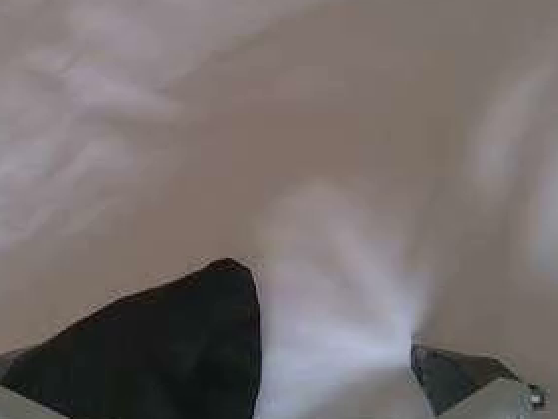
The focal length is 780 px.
Input: Please tell me the depth of the surface at [439, 80] as seen from the camera. [metres] No need to be exact. Tell me briefly.
Output: Maybe 0.28 m.
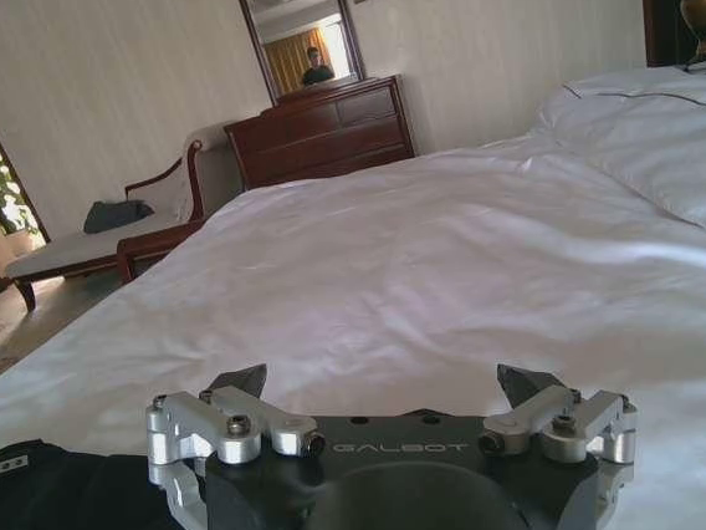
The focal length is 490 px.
Input: Please tell me the depth of the surface at [453, 103] as seen from the camera. [metres] No need to be exact. Tell me briefly.
Output: Maybe 3.35 m.
